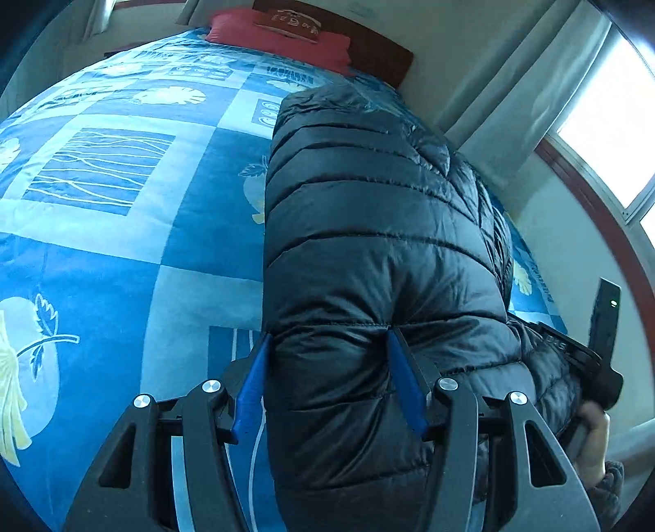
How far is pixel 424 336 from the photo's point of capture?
0.120m

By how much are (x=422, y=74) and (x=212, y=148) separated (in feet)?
5.114

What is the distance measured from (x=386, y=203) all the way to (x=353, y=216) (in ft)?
0.079

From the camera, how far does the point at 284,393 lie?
101mm

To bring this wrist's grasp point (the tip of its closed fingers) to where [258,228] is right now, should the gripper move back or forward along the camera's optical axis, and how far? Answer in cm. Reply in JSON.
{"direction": "forward", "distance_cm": 7.6}

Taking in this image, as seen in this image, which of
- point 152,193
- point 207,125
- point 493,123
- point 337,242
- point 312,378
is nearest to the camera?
point 312,378

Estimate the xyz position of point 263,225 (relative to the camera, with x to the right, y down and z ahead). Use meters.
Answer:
(-0.057, -0.043, 0.211)

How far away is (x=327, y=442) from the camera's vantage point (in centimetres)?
8.7

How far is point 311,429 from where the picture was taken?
91 mm

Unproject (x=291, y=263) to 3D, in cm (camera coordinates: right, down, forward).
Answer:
(-1.8, -0.5, 12.2)

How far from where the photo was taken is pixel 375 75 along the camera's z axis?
4.120 ft

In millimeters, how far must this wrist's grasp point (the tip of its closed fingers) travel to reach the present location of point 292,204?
77

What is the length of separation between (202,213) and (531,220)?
86.0 cm

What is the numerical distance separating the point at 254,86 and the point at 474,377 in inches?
24.06

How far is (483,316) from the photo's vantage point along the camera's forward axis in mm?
134

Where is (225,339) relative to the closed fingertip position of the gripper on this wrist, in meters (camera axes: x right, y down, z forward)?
(-0.065, 0.006, 0.015)

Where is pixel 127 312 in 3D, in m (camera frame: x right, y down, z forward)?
(-0.128, 0.024, 0.120)

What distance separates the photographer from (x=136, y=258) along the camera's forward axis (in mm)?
140

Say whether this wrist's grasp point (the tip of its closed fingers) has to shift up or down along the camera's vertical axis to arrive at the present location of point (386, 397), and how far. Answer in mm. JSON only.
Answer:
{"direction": "down", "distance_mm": 22}

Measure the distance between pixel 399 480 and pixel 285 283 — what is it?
107 millimetres

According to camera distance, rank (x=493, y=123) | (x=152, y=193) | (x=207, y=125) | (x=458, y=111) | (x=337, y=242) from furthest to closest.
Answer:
(x=458, y=111) > (x=493, y=123) > (x=207, y=125) > (x=152, y=193) > (x=337, y=242)

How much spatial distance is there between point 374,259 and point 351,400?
0.067 metres

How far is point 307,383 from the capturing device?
100 mm

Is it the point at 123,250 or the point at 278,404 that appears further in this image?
the point at 123,250

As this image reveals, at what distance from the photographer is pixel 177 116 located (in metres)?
0.246

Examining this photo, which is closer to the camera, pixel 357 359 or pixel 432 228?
pixel 357 359

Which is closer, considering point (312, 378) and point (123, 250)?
point (312, 378)
